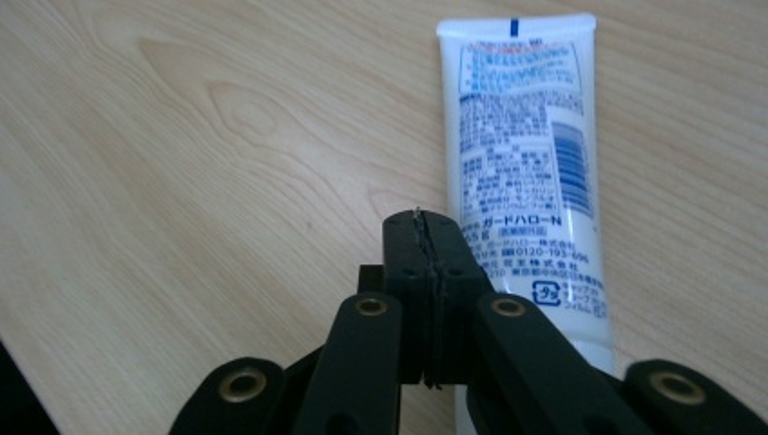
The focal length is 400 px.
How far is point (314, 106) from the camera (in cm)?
17.0
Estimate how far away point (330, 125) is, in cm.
16.5
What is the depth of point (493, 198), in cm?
12.7
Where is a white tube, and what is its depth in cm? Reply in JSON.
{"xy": [518, 60], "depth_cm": 14.9}
